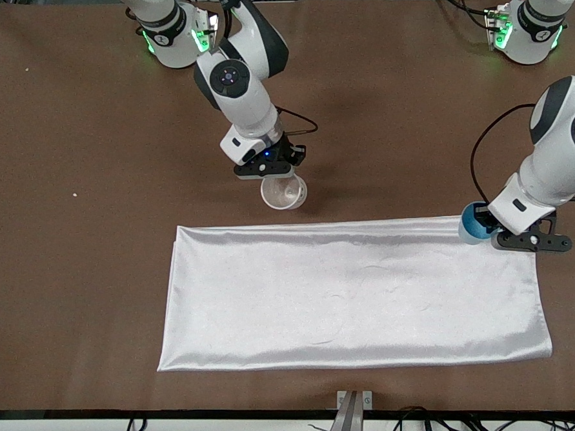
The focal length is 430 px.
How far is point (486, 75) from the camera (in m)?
1.249
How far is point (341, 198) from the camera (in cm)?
112.6
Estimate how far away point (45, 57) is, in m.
1.299
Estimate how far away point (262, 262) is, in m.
1.065
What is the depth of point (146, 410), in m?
0.962
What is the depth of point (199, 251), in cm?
107.8
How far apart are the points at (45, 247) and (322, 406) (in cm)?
81.5
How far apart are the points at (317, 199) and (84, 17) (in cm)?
97.6
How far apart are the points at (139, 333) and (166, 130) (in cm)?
55.2
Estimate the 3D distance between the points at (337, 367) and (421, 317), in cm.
22.7
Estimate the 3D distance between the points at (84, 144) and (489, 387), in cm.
123.0
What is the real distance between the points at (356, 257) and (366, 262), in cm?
2.9
